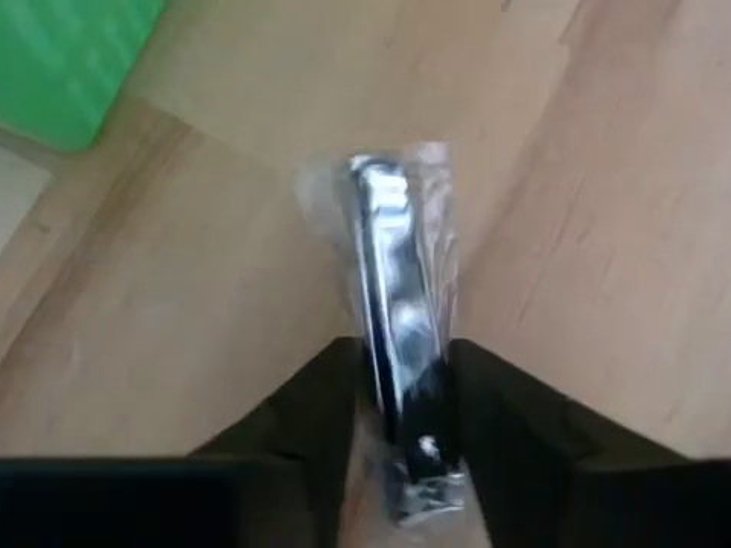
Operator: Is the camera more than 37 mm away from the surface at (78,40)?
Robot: Yes
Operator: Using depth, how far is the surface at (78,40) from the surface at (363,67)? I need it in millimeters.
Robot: Roughly 58 mm
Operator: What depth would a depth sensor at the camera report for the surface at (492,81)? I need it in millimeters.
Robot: Roughly 116 mm
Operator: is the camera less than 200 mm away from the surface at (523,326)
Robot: Yes
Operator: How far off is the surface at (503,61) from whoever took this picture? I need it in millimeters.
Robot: Roughly 117 mm
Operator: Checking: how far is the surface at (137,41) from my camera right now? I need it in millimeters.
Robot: Roughly 107 mm
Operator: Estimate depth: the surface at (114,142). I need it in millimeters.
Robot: Roughly 106 mm
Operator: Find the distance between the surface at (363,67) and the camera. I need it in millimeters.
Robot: Roughly 113 mm
